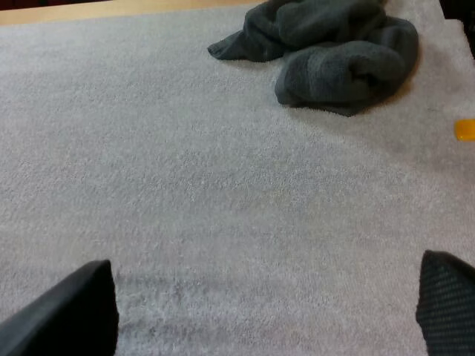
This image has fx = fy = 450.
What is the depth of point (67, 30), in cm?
70.5
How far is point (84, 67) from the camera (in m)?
0.627
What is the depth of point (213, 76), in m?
0.563
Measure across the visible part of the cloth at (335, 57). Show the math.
True size: about 24.0 cm
Opposite edges: (217, 57), (416, 57)
Size in the image = 416 - 217 = 199 px
